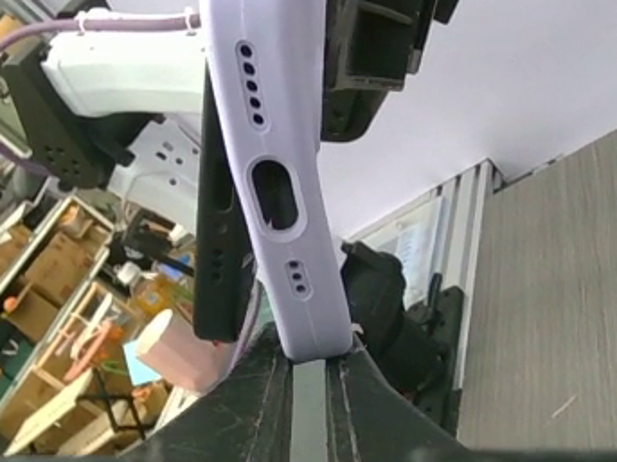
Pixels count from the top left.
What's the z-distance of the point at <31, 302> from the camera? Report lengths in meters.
3.99

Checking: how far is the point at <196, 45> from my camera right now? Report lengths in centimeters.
43

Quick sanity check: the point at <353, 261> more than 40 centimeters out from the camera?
yep

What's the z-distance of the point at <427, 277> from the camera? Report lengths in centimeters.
77

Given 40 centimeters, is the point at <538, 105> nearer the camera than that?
nope

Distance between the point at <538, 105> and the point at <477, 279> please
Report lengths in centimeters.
22

